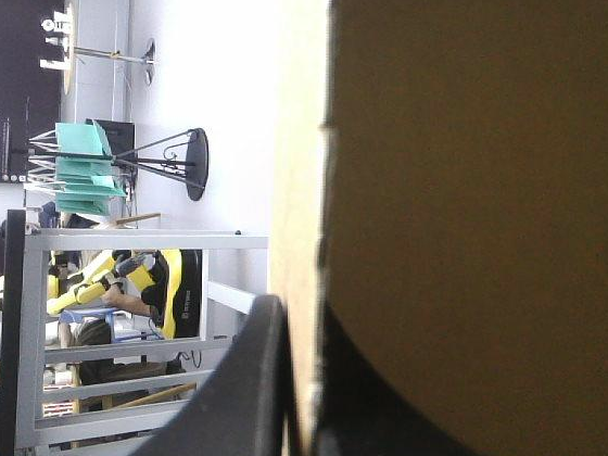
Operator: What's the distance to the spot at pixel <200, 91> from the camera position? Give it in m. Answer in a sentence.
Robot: The spot at pixel <200, 91> lies at roughly 3.83 metres from the camera.
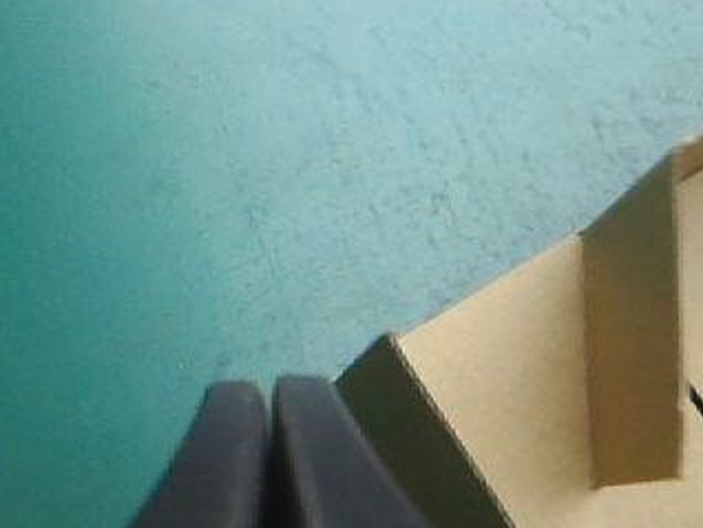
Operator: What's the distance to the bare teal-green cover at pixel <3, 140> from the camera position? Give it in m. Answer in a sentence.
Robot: The bare teal-green cover at pixel <3, 140> lies at roughly 0.45 metres from the camera.
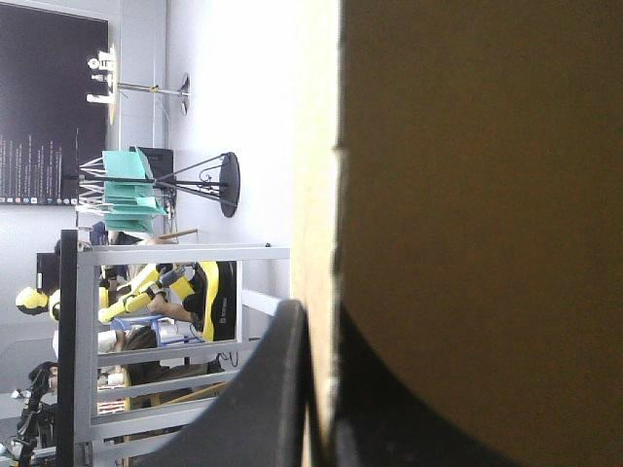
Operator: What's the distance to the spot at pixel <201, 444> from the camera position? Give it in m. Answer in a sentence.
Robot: The spot at pixel <201, 444> lies at roughly 0.06 metres from the camera.
